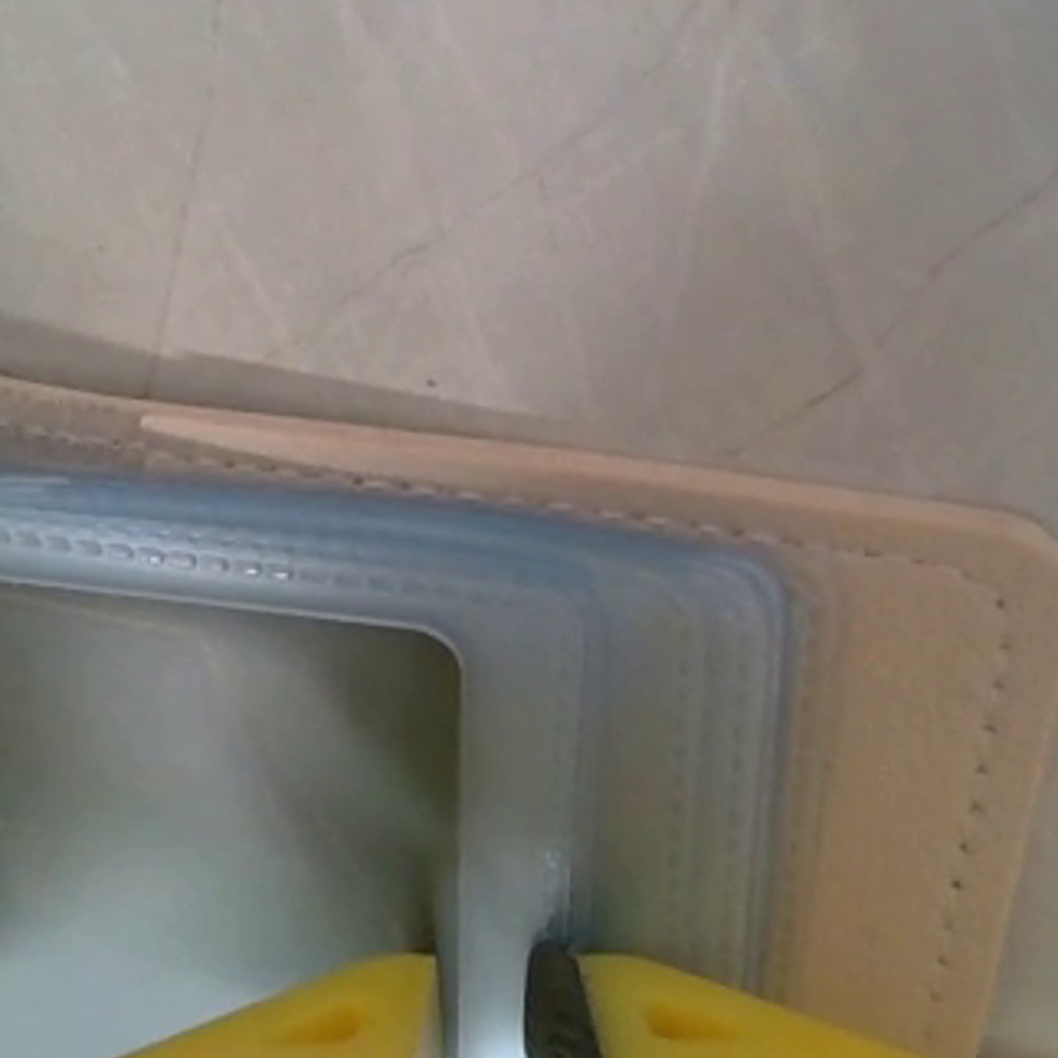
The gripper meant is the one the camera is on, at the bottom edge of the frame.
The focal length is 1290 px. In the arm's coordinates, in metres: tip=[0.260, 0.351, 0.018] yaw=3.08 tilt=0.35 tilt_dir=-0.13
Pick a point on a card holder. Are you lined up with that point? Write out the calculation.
Card holder: pixel (925, 696)
Spot straight below the gripper: (505, 1015)
Error right in the image ≈ 0.025 m
Error up in the image ≈ 0.029 m
Image right, in the arm's axes = (cos(yaw), sin(yaw)) = (cos(3.08), sin(3.08)) = (-0.998, 0.062)
Image up, in the arm's axes = (-sin(yaw), cos(yaw)) = (-0.062, -0.998)
Move = error right × image right + error up × image up = 0.025 × (-0.998, 0.062) + 0.029 × (-0.062, -0.998) = (-0.027, -0.027) m
Target = tip + move = (0.260, 0.351) + (-0.027, -0.027) = (0.233, 0.324) m
Distance to move = √((-0.027)² + (-0.027)²) = 0.038 m
Lined up (within 0.02 m)? 0.038 ≥ 0.02, so no
